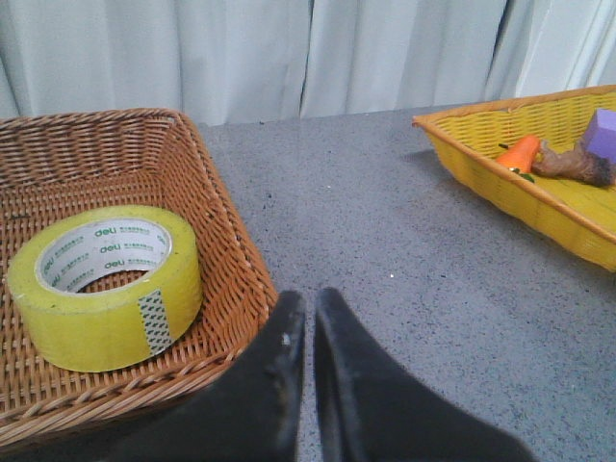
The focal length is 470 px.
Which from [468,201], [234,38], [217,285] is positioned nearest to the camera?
[217,285]

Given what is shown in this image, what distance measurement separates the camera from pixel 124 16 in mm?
522

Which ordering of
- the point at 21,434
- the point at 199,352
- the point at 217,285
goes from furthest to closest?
the point at 217,285 > the point at 199,352 > the point at 21,434

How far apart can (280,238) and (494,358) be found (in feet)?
0.67

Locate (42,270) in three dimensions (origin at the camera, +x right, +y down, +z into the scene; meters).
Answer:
(-0.163, 0.036, 0.293)

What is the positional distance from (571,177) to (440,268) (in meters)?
0.25

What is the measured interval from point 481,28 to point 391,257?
1.550 ft

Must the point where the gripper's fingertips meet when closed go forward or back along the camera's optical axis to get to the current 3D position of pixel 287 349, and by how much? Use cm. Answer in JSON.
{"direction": "back", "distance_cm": 3.5}

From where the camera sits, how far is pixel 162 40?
1.823 feet

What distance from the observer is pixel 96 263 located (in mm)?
339

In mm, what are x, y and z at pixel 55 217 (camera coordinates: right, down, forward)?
(-218, 4, 413)

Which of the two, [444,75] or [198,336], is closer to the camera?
[198,336]

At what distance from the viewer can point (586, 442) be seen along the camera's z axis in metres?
0.30

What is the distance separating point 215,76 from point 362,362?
58.0 cm

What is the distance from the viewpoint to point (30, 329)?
0.28m

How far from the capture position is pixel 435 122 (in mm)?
551

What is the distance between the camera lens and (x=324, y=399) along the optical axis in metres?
0.09

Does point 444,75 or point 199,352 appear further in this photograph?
point 444,75

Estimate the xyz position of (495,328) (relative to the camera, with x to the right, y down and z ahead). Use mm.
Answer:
(145, 91, 372)

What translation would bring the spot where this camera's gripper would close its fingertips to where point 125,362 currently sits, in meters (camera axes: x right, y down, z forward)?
(-0.109, 0.057, 0.170)

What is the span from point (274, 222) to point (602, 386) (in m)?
0.29

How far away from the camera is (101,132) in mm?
462

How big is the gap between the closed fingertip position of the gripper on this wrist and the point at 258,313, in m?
0.17

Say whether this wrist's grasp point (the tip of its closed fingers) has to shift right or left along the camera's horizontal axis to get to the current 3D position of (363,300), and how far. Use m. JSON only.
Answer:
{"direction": "right", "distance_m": 0.044}

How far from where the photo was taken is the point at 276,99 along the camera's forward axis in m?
0.64

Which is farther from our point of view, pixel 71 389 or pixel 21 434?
pixel 71 389

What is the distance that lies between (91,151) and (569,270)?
1.522ft
